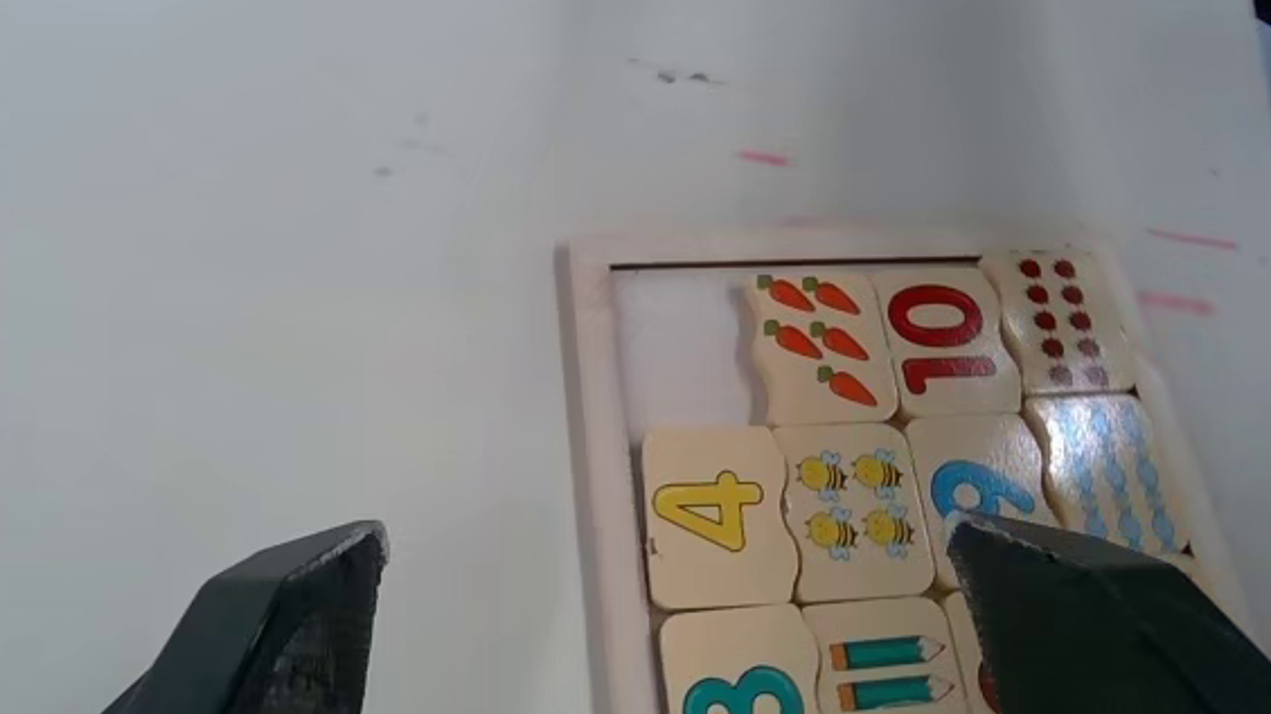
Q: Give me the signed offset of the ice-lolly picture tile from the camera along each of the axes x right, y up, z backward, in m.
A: (0.025, -0.016, -0.170)
